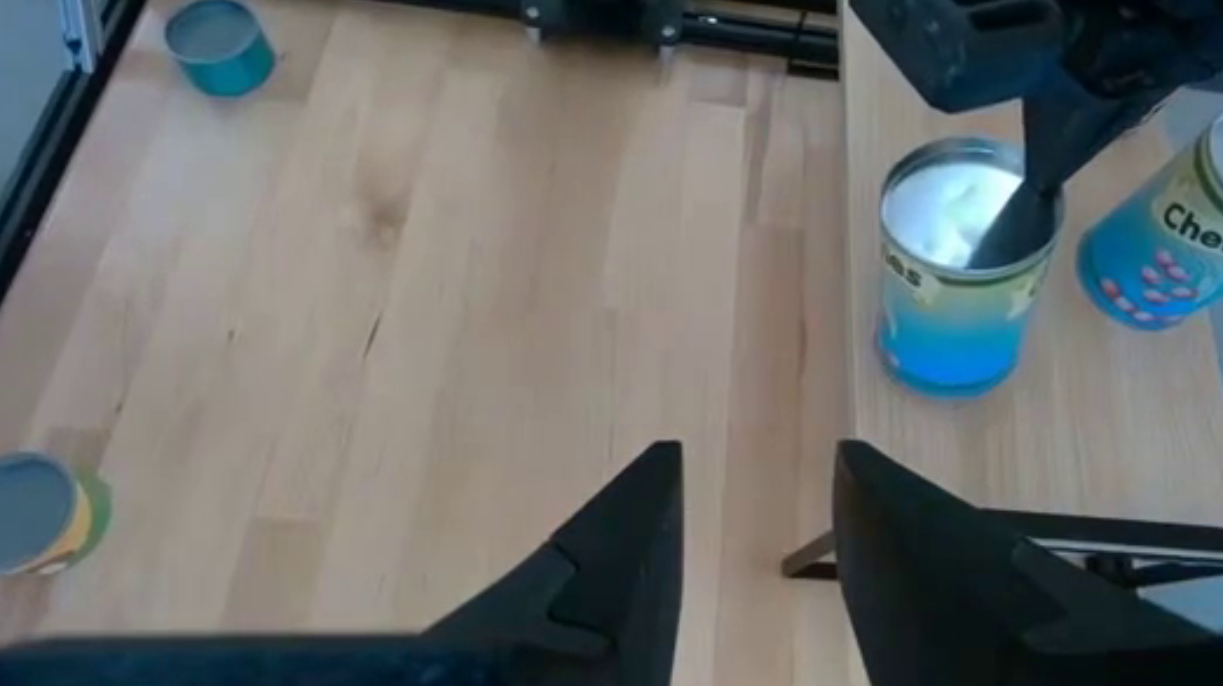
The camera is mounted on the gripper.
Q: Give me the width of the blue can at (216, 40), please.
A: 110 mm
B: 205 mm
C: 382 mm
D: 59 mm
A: D
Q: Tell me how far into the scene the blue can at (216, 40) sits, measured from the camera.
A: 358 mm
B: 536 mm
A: B
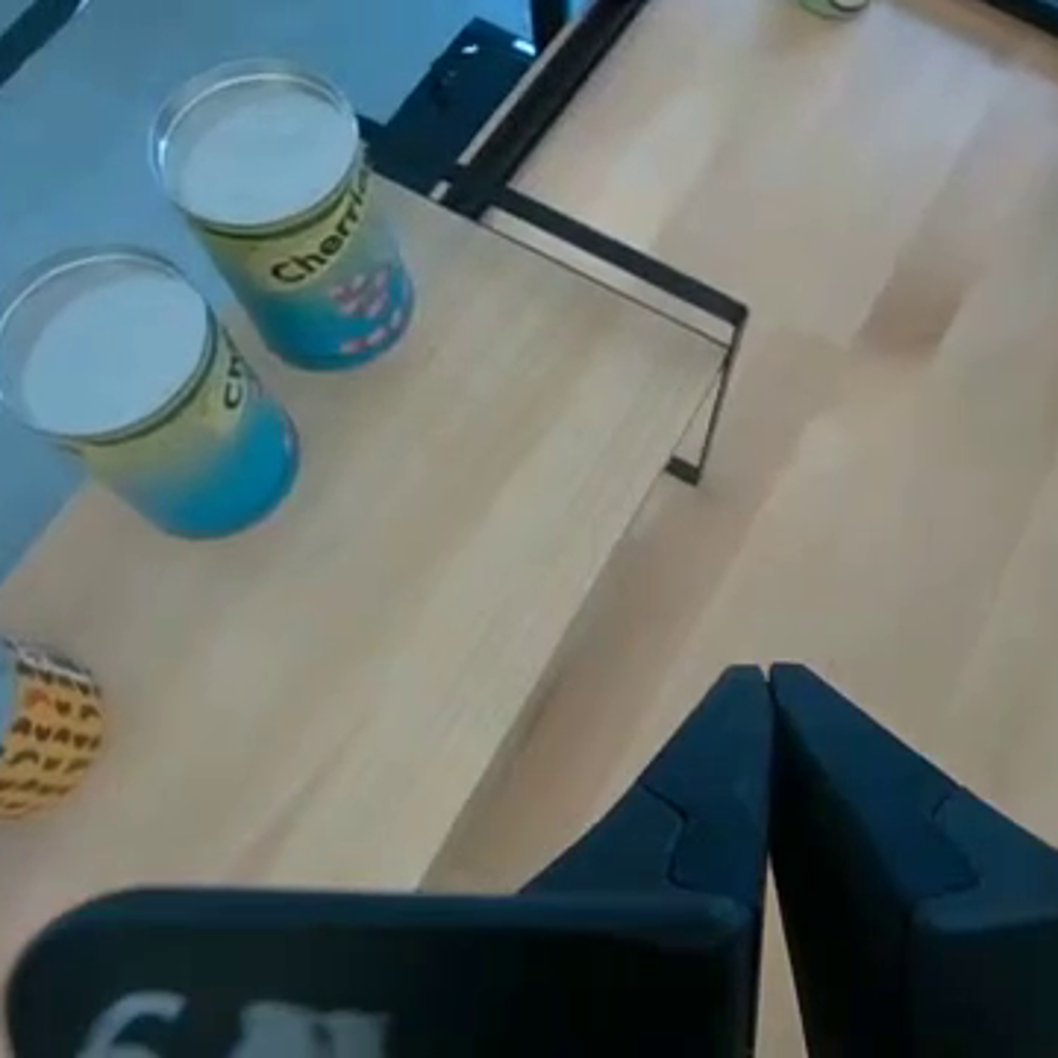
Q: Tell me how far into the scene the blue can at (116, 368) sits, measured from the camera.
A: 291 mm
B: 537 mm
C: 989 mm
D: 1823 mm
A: A
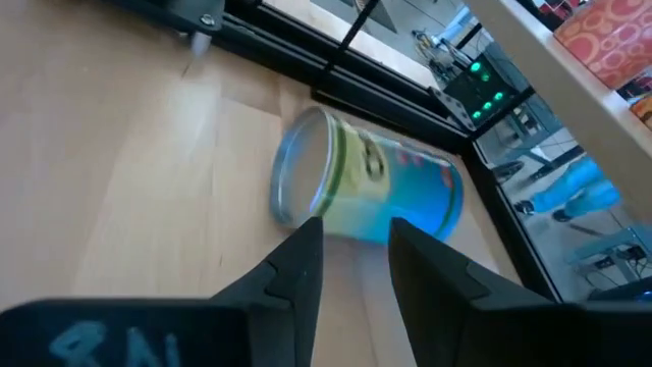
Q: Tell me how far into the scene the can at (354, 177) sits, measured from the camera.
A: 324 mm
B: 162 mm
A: B
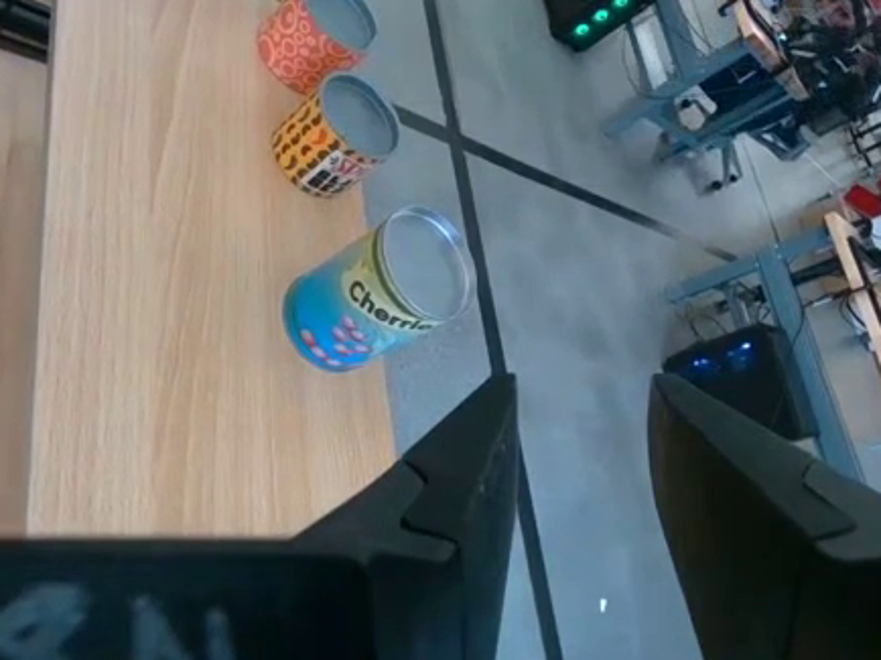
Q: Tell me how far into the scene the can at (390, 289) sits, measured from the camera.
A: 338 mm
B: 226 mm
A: A
